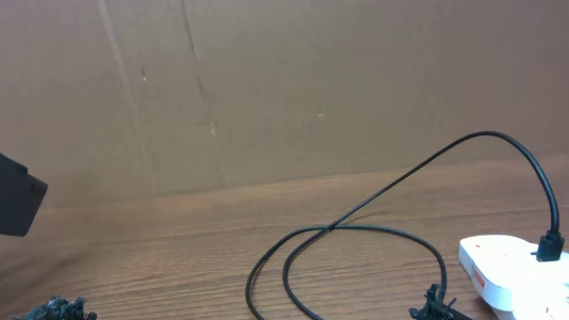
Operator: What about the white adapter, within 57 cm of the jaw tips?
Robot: yes
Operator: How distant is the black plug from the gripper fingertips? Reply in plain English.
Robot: Straight-line range from the fingertips to the black plug: 28.3 cm.
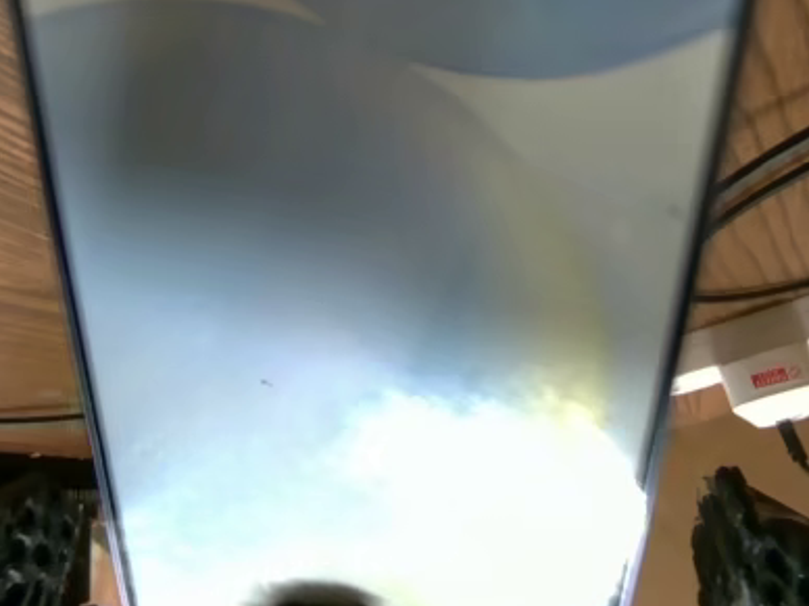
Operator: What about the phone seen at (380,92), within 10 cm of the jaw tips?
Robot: yes
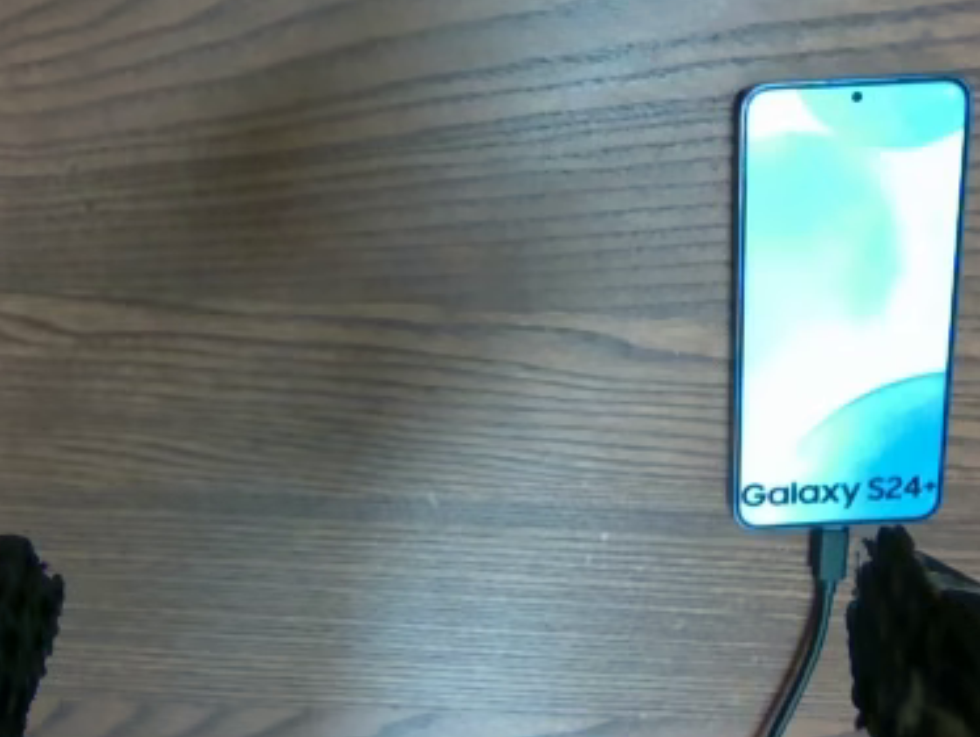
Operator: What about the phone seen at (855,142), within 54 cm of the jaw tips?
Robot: yes
